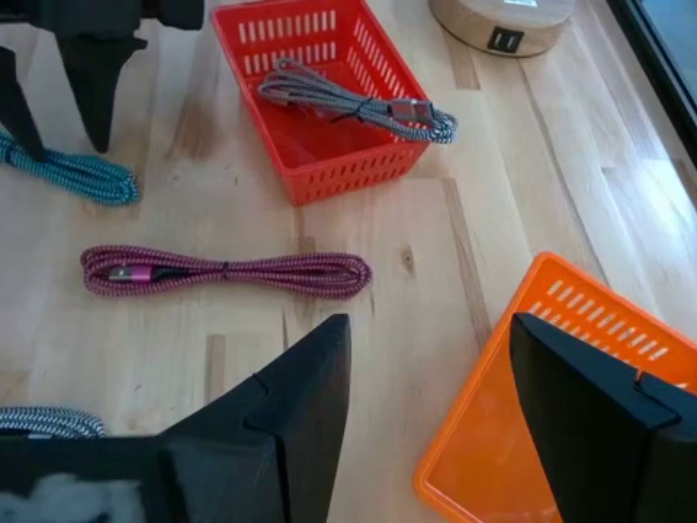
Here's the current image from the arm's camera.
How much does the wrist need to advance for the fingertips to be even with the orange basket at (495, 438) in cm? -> roughly 12.7 cm
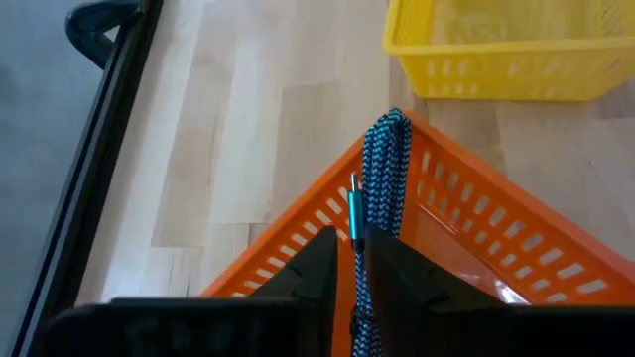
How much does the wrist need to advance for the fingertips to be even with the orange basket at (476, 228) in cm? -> roughly 2.1 cm
